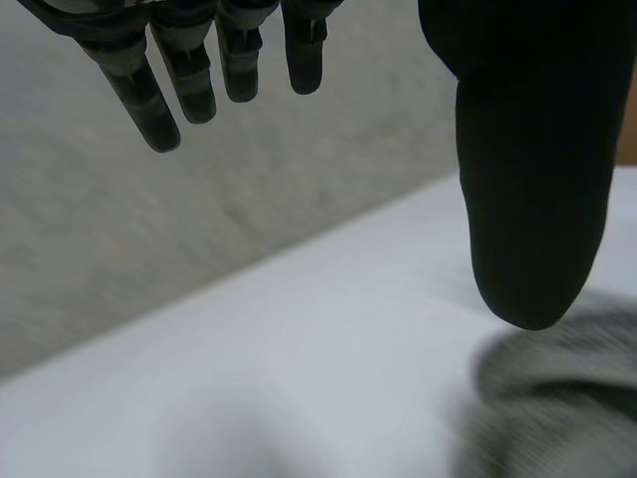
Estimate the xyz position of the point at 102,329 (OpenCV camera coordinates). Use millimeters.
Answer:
(-347, 139, 620)

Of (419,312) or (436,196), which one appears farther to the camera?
(436,196)

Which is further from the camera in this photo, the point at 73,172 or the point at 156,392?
the point at 73,172

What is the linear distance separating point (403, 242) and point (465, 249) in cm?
10.8

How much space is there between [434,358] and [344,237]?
370mm

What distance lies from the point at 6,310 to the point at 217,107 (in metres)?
0.436

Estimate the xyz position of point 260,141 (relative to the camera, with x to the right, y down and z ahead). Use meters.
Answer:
(-0.105, -0.179, 0.694)

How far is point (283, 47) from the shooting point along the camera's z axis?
2.236 ft

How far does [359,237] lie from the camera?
74.3 centimetres

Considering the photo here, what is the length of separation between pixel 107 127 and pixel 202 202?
0.178 m

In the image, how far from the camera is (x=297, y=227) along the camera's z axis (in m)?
0.763

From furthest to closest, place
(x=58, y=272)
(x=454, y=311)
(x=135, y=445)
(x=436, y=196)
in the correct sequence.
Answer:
1. (x=436, y=196)
2. (x=58, y=272)
3. (x=454, y=311)
4. (x=135, y=445)

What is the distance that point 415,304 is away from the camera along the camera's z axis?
20.15 inches

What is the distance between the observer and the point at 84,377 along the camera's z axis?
52.0cm

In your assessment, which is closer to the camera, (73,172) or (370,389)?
(370,389)

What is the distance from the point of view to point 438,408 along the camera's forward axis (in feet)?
1.182

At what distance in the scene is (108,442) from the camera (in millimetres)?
403

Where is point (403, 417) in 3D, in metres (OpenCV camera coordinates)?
(0.078, 0.162, 0.360)

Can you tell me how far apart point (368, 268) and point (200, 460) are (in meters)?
0.364

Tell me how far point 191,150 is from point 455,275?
457mm

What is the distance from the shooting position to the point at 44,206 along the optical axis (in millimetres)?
554

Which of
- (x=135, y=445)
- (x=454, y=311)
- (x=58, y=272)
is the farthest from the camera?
(x=58, y=272)

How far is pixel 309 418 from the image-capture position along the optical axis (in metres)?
0.379
